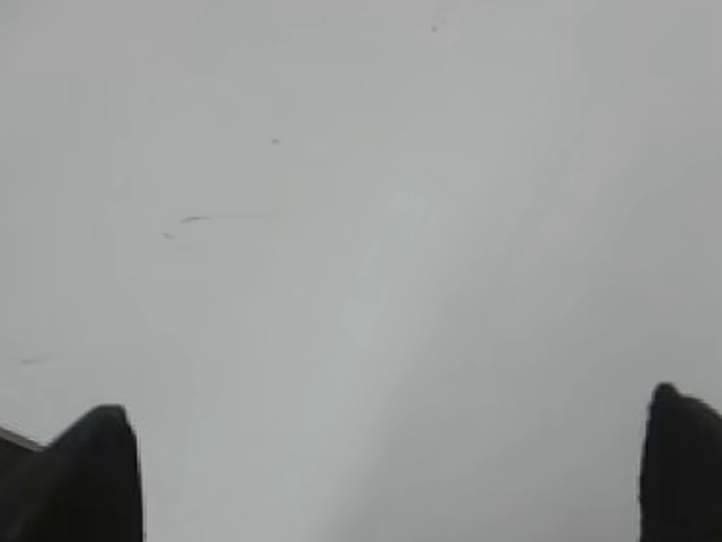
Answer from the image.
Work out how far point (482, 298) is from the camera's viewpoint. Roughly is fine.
Looks like 0.35 meters.
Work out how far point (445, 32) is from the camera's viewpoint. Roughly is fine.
Looks like 0.41 meters.
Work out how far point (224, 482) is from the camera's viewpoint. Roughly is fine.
Looks like 0.32 meters.
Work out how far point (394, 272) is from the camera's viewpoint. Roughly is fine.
Looks like 0.35 meters.
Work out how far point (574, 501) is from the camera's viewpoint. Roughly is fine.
Looks like 0.31 meters.
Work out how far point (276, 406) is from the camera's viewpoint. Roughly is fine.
Looks like 0.33 meters.
